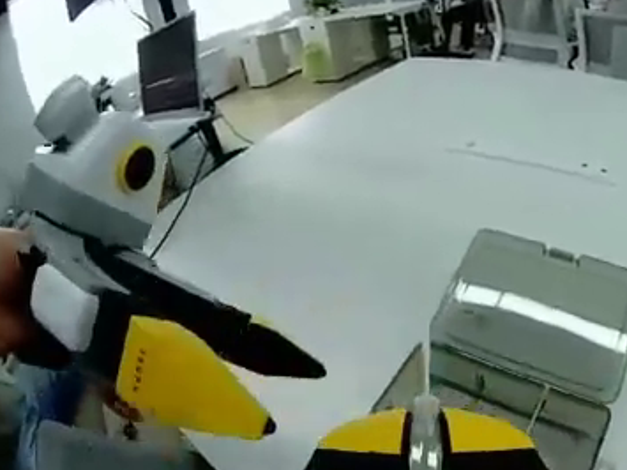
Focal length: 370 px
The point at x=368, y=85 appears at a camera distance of 103 cm.
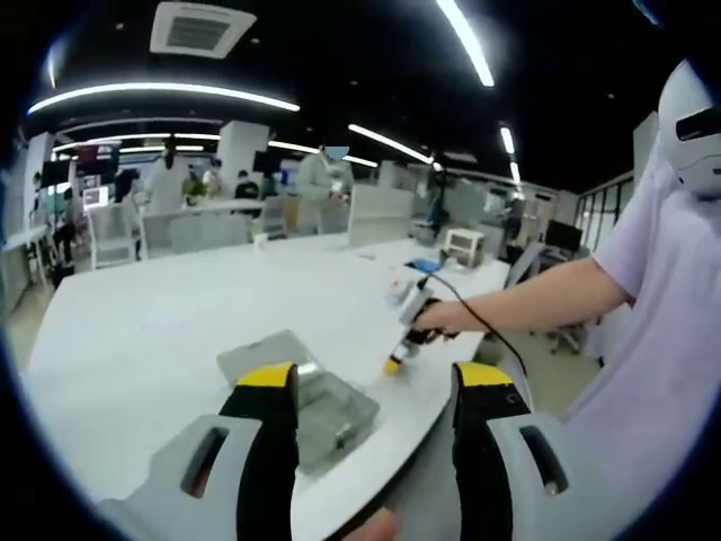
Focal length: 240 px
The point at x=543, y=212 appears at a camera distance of 440 cm.
